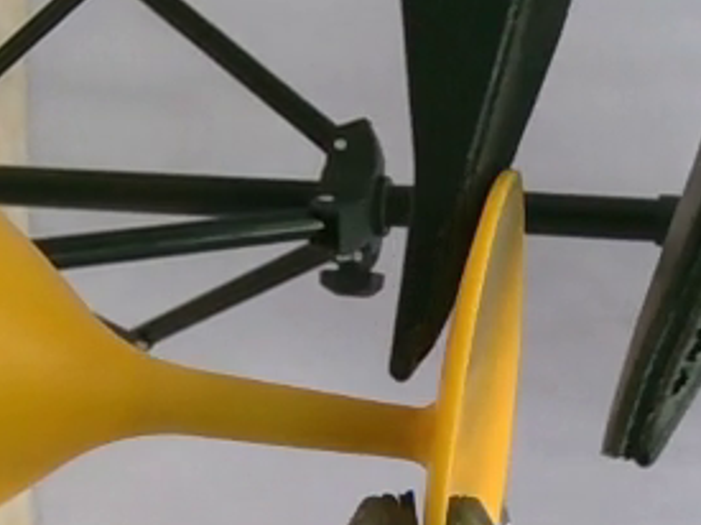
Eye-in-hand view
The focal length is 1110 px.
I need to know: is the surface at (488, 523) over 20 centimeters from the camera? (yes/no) No.
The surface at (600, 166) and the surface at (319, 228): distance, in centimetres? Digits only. 27.9
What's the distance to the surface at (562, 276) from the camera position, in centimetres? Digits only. 69.2
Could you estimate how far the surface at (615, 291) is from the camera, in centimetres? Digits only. 68.8
